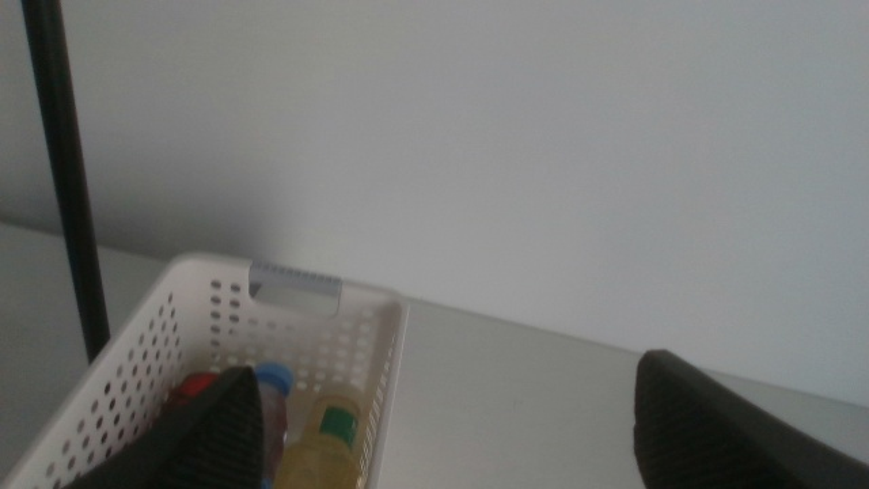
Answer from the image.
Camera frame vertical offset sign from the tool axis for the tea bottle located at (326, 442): Down
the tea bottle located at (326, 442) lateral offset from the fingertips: Left by 8.5 centimeters
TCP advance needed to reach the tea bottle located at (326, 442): 27.4 centimeters
